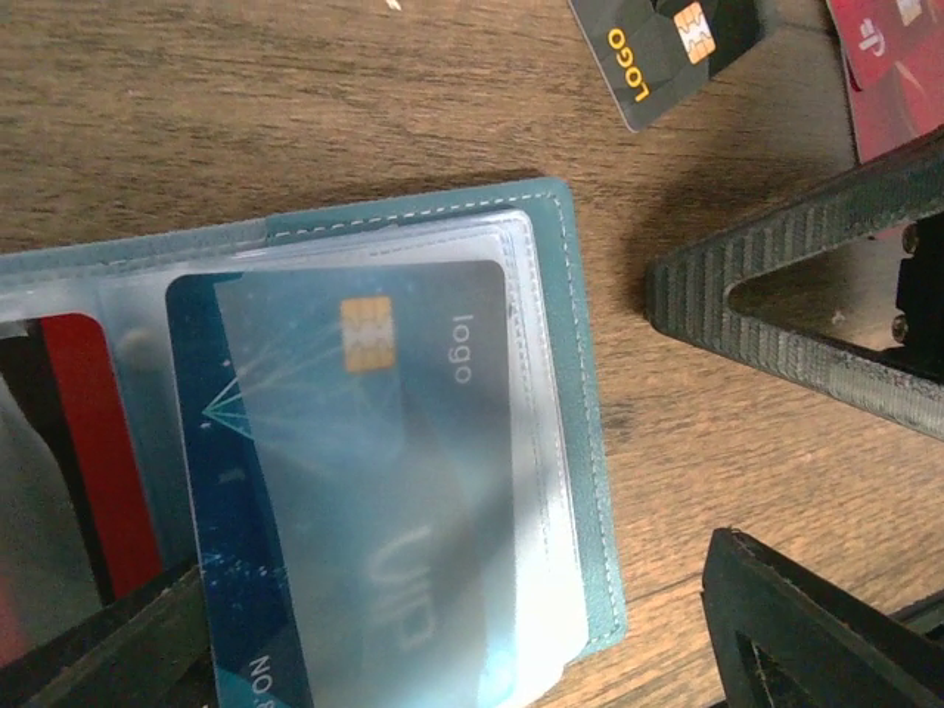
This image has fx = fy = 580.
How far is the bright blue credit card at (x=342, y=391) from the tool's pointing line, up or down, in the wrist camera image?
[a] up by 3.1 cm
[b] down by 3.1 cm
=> [a]
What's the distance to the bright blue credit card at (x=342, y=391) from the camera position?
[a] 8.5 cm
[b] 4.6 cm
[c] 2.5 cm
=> [a]
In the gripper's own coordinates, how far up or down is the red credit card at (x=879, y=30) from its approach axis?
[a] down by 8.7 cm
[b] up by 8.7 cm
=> [b]
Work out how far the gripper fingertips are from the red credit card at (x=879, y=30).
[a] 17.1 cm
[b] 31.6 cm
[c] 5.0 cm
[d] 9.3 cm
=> [a]
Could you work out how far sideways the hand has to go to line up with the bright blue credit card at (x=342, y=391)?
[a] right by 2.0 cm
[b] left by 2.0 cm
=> [b]
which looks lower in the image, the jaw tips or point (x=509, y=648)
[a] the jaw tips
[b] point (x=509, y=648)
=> [b]
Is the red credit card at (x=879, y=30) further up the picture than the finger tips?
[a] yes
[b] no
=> [a]
